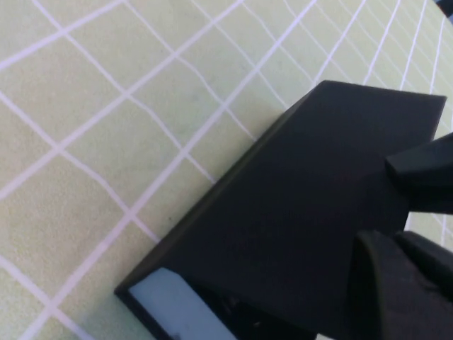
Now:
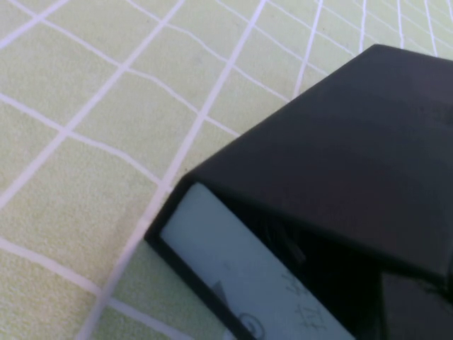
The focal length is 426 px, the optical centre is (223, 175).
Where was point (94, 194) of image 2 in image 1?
[67, 213]
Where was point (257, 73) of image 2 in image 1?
[246, 119]
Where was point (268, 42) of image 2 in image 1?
[266, 90]
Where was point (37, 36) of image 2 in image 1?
[57, 50]
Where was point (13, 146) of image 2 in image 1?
[10, 155]
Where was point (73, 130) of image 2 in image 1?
[65, 149]
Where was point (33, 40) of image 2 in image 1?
[52, 54]
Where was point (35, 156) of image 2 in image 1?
[25, 169]
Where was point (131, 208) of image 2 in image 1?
[95, 231]
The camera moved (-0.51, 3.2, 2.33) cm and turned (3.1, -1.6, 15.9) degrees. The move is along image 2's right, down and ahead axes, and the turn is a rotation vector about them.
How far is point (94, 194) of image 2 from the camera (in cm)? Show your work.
Match in image 1: (67, 213)
Lens distortion: small
Corrected for the turn = (67, 213) rotated by (-3.1, 1.6, -15.9) degrees = (98, 275)
Shift in y = 275 - 194 = 81 px
Pixels from centre = 275 - 175 = 100 px
Depth = (focal length * move down - pixels from centre * move ahead) / shift = (426 * 3.2 - 100 * 2.33) / 81 = (1363.2 - 233) / 81 = 1130.2 / 81 = 14.0 cm
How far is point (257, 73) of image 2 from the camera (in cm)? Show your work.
Match in image 1: (246, 119)
Lens distortion: small
Corrected for the turn = (246, 119) rotated by (-3.1, 1.6, -15.9) degrees = (245, 136)
Shift in y = 136 - 73 = 63 px
Pixels from centre = 136 - 175 = -39 px
Depth = (focal length * move down - pixels from centre * move ahead) / shift = (426 * 3.2 - (-39) * 2.33) / 63 = (1363.2 - (-90.87)) / 63 = 1454.07 / 63 = 23.1 cm
